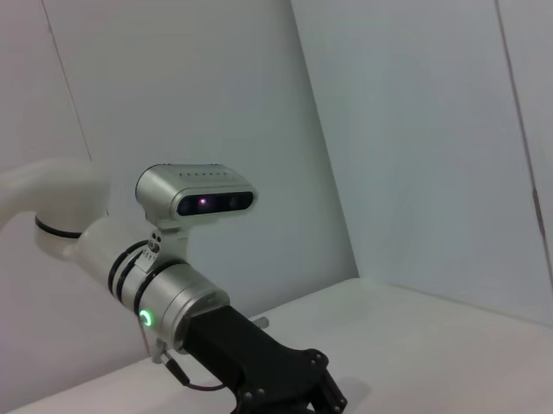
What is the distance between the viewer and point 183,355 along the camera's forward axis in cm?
77.9

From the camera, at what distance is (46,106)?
73.8cm

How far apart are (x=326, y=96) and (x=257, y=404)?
0.570m

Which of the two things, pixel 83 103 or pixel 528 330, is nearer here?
pixel 528 330

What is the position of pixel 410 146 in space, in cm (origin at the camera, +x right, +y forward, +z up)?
(17.1, 67.9, 7.8)

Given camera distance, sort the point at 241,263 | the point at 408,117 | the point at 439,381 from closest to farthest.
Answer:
1. the point at 439,381
2. the point at 408,117
3. the point at 241,263

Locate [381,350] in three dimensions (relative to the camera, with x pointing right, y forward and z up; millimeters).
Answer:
(121, 615, -166)

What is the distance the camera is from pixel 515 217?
56.0cm

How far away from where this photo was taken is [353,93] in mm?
759

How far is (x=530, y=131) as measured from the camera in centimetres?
51.3

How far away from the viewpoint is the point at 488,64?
0.534 m

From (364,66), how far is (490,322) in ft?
1.186

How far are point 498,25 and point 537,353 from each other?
1.053 feet

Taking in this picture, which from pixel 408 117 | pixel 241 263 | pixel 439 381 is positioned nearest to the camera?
pixel 439 381

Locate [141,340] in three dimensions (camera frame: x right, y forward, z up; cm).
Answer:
(-20.6, 82.0, -20.5)

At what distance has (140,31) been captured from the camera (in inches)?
30.40

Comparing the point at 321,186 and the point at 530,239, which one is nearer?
the point at 530,239

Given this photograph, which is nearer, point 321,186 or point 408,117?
point 408,117

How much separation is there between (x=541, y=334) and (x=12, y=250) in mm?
672

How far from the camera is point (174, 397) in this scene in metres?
0.648

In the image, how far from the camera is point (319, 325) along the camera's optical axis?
28.99 inches

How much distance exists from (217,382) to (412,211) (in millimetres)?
337

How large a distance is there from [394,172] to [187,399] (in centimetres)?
39.5
